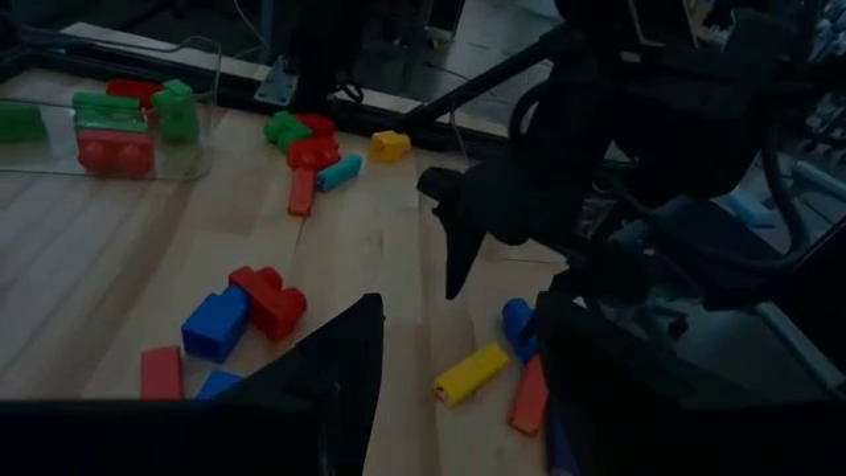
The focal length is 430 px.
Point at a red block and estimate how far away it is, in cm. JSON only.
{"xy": [160, 358], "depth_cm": 30.5}
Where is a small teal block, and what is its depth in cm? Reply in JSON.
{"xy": [336, 173], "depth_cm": 53.2}
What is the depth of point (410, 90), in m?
2.967
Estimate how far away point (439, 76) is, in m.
3.376
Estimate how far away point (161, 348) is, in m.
0.312
